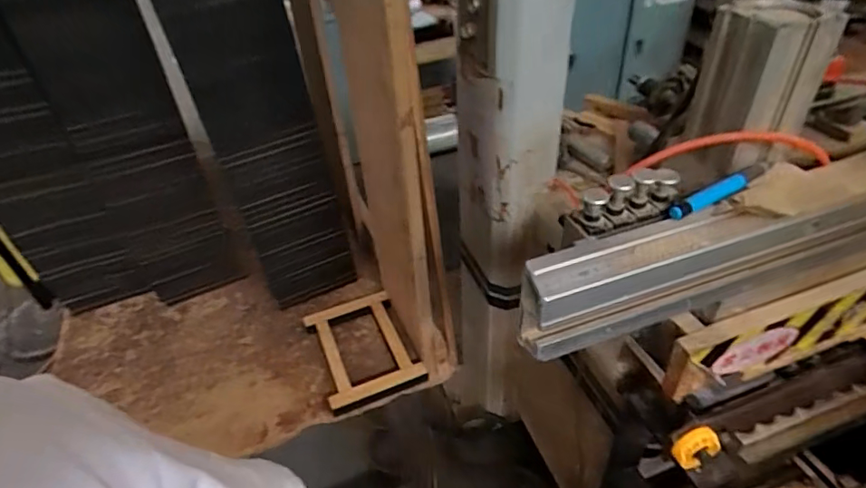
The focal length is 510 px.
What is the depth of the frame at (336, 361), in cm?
103.4
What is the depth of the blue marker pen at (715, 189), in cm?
40.9
